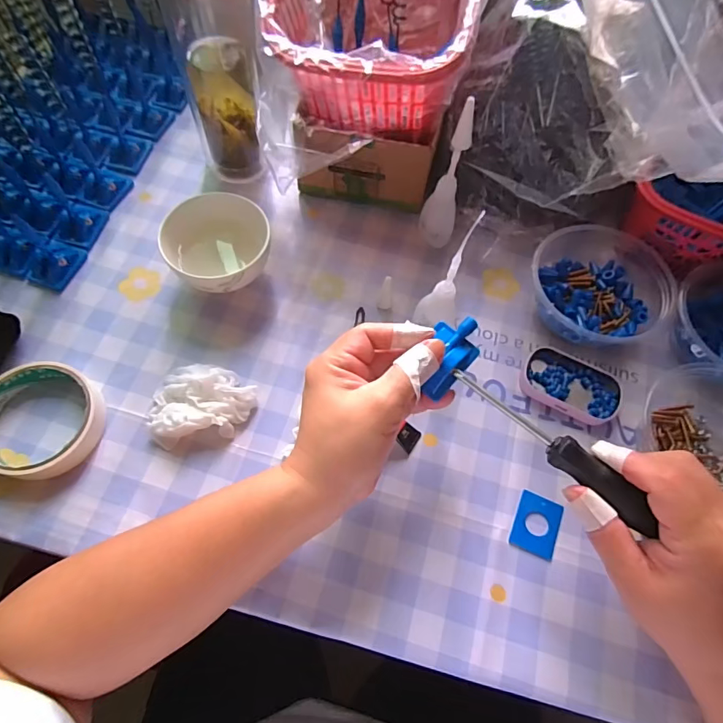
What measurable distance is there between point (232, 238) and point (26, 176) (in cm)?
20.6

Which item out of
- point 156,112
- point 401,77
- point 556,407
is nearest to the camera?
point 401,77

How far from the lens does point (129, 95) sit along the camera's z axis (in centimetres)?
49.8

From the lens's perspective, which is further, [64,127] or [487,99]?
[64,127]

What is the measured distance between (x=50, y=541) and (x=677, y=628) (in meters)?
0.392

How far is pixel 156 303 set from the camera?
1.273 feet

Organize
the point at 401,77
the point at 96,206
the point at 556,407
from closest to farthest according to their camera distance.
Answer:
the point at 401,77
the point at 556,407
the point at 96,206

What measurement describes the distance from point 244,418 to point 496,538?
8.28 inches

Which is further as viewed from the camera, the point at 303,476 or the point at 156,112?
the point at 156,112

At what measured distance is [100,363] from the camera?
36.2 cm

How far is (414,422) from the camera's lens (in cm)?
35.1

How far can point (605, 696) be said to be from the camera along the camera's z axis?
0.885 ft

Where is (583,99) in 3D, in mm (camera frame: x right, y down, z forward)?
(165, -193, 348)

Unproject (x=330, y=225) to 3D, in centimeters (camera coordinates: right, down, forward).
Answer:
(-3.1, -13.0, 44.1)

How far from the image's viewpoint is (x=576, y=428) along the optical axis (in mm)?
358

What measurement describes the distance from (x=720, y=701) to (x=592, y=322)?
0.881ft

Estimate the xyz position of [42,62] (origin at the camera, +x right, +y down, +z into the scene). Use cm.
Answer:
(-31.0, -28.6, 44.8)

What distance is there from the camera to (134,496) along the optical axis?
31.3cm

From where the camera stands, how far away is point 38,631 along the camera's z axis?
0.213m

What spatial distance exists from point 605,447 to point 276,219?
0.349 m

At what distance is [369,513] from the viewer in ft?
1.040

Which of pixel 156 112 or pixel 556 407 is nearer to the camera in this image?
pixel 556 407

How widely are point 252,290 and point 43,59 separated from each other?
12.46 inches
